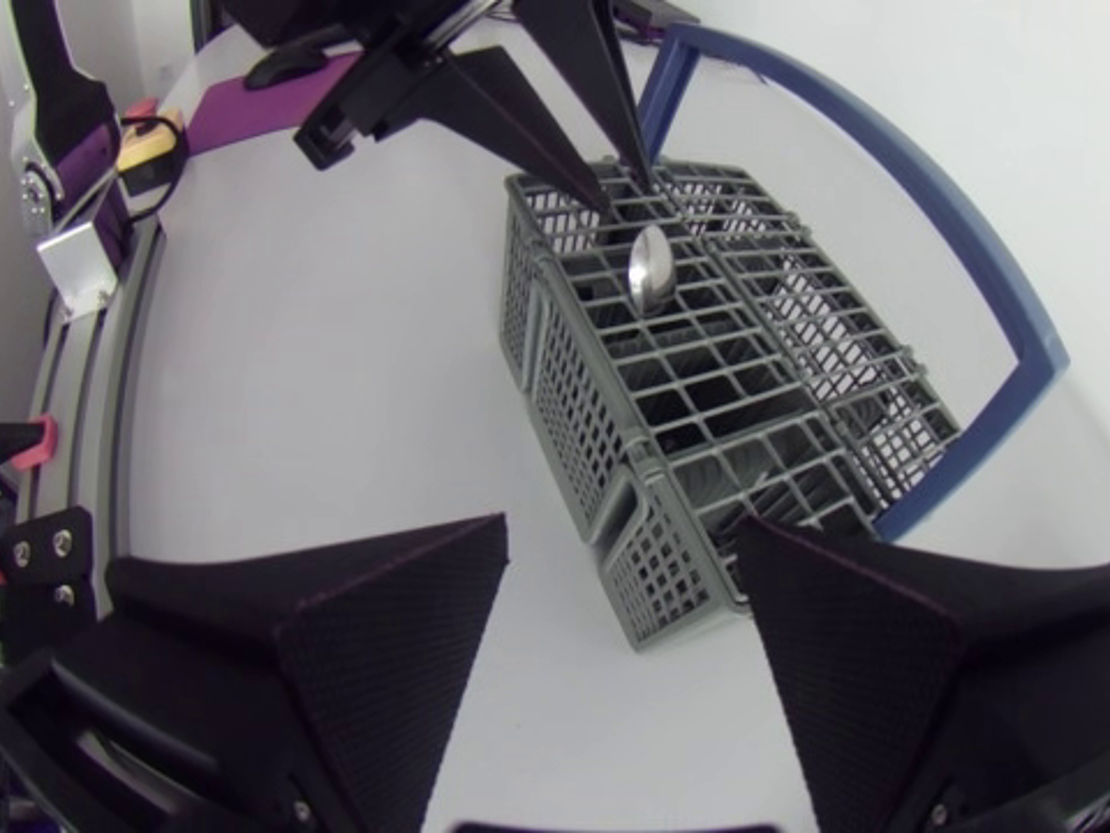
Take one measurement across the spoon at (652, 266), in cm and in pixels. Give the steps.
Real span ≈ 3.3 cm
Opposite edges: (652, 225), (652, 311)
Span in the image = 311 − 225 = 86 px
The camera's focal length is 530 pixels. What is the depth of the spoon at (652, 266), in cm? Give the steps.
Distance from the camera = focal length × real span ÷ span in the image = 530 × 3.3 ÷ 86 = 20.3 cm
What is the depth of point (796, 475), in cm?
17.2
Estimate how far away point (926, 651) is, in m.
0.050
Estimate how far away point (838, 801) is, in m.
0.063
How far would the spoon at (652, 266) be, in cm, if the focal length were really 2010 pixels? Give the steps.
Distance from the camera = focal length × real span ÷ span in the image = 2010 × 3.3 ÷ 86 = 77.1 cm
